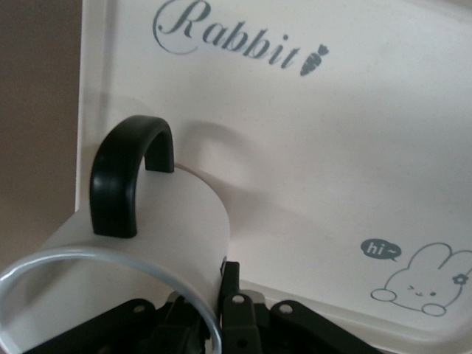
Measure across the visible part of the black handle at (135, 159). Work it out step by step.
Physical size ≈ 5.4 cm
Endpoints: (93, 231), (160, 118)
Size in pixels = sqrt((160 - 93)^2 + (231 - 118)^2) = 131 px
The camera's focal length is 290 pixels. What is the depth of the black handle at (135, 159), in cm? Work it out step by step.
Depth = focal length * physical size / size in pixels = 290 * 5.4 / 131 = 12.0 cm
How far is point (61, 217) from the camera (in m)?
0.21
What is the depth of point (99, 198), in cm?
9.9
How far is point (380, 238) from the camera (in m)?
0.19
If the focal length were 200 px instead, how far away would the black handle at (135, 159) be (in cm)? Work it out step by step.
Depth = focal length * physical size / size in pixels = 200 * 5.4 / 131 = 8.2 cm
